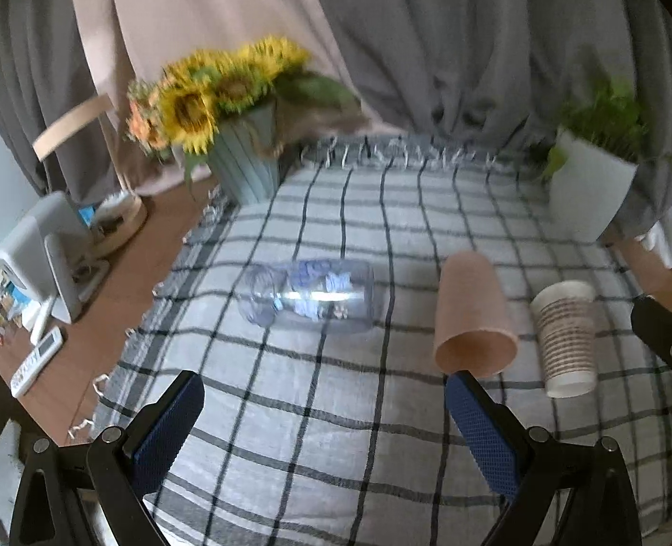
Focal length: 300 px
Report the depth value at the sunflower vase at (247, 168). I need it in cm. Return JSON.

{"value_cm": 42.5}

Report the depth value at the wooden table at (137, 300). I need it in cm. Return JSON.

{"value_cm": 36.1}

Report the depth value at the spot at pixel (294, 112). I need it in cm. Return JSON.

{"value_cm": 48.3}

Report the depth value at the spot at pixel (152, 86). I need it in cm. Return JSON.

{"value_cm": 28.9}

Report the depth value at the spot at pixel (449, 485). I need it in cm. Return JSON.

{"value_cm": 17.3}

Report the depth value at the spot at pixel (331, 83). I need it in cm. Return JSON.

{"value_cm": 40.4}

